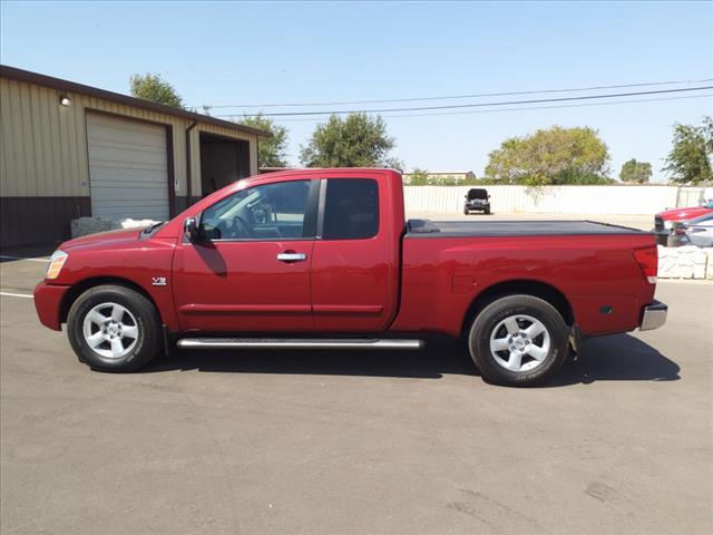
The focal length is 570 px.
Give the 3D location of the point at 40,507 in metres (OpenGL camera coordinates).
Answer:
(-1.67, -1.27, -3.02)

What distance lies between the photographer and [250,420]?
4.17 metres

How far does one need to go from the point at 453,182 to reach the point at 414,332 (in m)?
44.2

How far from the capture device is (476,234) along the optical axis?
4945 millimetres

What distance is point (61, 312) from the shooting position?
17.4ft

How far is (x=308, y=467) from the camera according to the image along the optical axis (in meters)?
3.46

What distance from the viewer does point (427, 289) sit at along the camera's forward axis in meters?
4.88

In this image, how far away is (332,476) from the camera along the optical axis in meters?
3.35

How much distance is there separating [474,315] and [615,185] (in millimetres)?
40566

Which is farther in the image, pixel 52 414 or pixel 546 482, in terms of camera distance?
pixel 52 414

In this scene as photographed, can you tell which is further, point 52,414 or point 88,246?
point 88,246

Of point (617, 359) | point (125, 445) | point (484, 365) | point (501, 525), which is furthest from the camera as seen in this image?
point (617, 359)

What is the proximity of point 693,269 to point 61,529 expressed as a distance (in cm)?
1084

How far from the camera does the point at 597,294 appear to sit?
4781mm

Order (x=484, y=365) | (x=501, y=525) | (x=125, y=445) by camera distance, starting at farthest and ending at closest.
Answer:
(x=484, y=365) → (x=125, y=445) → (x=501, y=525)

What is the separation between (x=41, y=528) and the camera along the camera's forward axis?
9.30 ft

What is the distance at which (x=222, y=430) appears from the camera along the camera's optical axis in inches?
157

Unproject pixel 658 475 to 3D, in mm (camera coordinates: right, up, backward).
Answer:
(1798, -1235, -3398)

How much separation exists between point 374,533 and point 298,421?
1.45 m

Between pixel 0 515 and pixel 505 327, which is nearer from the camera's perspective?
pixel 0 515

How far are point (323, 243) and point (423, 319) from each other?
1.09m

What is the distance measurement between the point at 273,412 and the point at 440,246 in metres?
1.92

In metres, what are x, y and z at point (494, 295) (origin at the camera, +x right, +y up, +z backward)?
(1.19, -0.25, -4.96)
